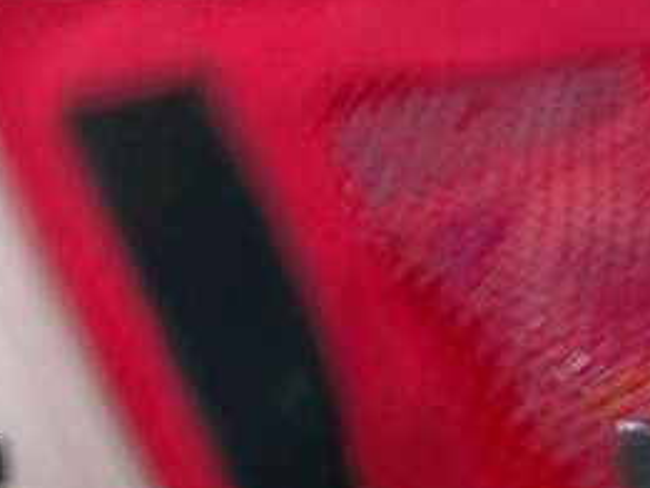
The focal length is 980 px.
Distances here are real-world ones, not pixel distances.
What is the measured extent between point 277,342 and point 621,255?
69 millimetres

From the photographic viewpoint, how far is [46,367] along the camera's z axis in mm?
127

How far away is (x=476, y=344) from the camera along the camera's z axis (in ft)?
0.496

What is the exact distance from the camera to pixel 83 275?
0.443ft

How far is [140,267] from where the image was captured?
0.138 meters

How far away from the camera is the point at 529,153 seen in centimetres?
18.1

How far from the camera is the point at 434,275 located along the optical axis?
15.5 centimetres

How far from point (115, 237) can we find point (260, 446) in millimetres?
37

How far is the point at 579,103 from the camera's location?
19.4 centimetres

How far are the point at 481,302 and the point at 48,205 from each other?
0.068 metres

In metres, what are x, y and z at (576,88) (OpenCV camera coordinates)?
(0.048, -0.029, 0.197)

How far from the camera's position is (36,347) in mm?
128

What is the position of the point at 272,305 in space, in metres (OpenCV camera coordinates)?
(-0.008, 0.009, 0.141)

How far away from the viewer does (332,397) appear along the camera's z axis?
0.136 meters

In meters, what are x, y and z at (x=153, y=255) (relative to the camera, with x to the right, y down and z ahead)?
(-0.025, 0.002, 0.139)

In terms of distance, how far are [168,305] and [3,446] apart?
0.146 ft
